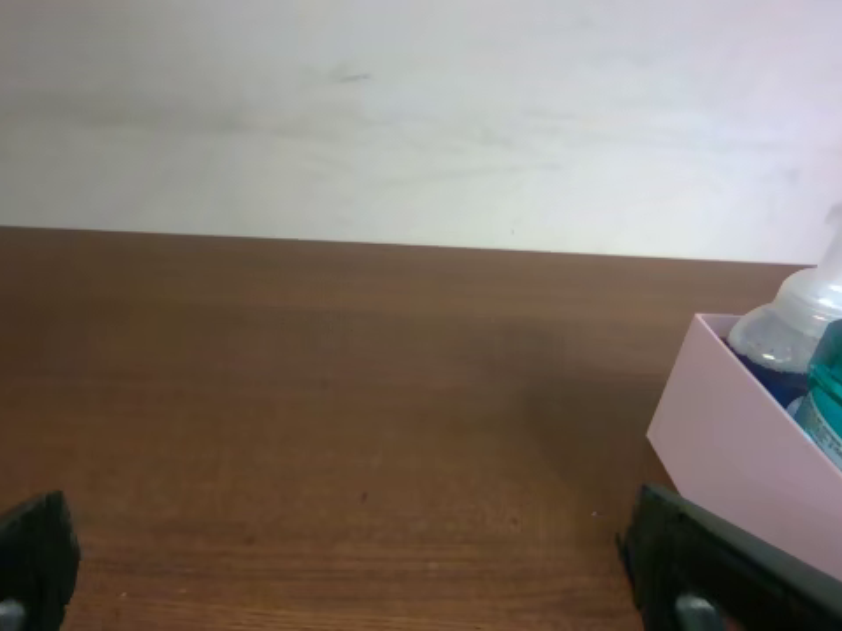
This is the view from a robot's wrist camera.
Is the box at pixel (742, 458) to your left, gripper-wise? No
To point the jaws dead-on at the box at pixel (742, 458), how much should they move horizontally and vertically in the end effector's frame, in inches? The sideways and vertical offset from the gripper's axis to the box at pixel (742, 458) is 7.4 inches to the right and 4.4 inches down.
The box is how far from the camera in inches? Looking through the camera, the box is about 10.8 inches away.
